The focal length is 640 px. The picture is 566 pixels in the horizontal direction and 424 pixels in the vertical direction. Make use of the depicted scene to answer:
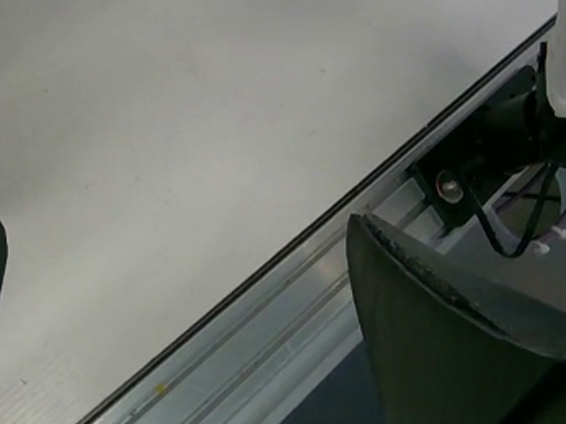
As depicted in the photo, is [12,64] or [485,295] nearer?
[485,295]

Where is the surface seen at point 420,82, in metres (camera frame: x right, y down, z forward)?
(0.124, -0.120, 0.600)

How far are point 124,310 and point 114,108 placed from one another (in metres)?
0.144

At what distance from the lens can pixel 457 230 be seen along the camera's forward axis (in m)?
0.586

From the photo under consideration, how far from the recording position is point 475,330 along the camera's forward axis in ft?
0.286

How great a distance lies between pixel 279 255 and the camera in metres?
0.499

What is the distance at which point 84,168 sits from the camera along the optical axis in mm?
433

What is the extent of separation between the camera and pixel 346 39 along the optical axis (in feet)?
1.861

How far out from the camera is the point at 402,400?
119mm

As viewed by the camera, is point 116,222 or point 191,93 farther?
point 191,93

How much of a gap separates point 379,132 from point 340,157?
4.9 centimetres

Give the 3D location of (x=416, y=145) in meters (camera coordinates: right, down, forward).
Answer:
(0.116, -0.059, 0.583)

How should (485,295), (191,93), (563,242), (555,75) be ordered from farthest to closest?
(563,242) > (191,93) > (555,75) > (485,295)

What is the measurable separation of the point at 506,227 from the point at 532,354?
56.9 centimetres

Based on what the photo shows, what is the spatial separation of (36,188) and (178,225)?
10.4 cm

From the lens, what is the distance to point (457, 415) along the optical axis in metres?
0.094

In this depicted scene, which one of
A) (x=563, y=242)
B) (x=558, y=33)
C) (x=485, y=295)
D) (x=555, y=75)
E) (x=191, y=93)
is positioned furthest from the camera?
(x=563, y=242)

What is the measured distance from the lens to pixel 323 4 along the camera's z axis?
561 millimetres

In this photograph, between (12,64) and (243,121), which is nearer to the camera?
(12,64)

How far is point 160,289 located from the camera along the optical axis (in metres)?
0.447

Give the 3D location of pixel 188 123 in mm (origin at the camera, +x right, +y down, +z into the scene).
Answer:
(-72, -67, 479)

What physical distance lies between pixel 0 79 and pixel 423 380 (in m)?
0.392
